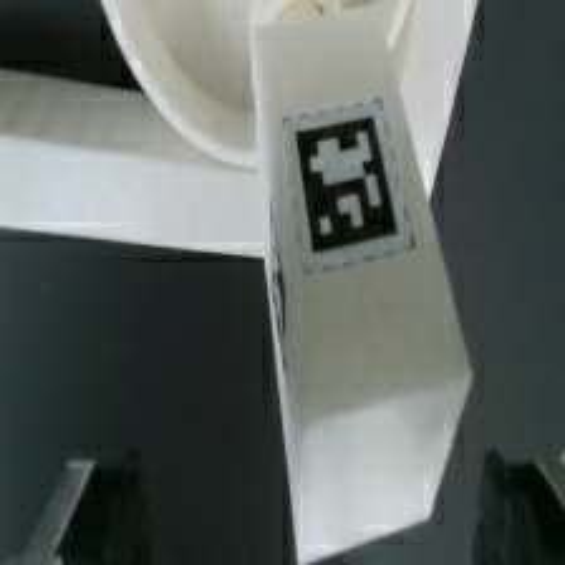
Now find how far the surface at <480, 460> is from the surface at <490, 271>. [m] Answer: Just about 0.091 meters.
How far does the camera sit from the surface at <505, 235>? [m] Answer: Maybe 0.201 meters.
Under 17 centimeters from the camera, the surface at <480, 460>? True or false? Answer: False
